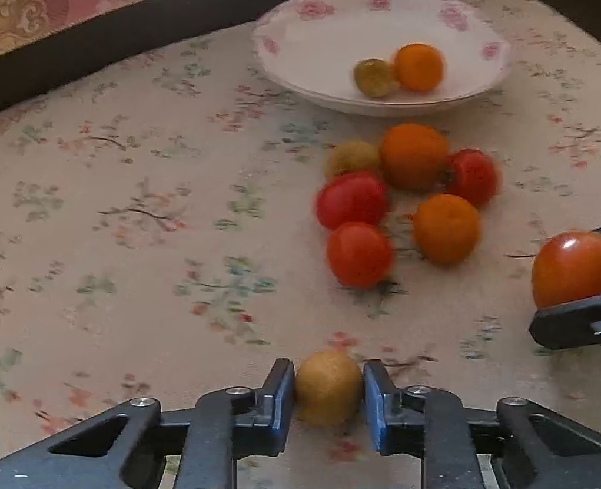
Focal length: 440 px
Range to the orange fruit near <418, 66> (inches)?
about 9.9 in

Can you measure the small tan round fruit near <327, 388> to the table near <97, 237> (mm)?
about 155 mm

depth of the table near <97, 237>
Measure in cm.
about 22.4 cm

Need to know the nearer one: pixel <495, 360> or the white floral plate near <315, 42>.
pixel <495, 360>

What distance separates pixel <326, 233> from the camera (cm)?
about 21.3 cm

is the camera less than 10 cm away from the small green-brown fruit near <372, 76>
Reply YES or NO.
NO

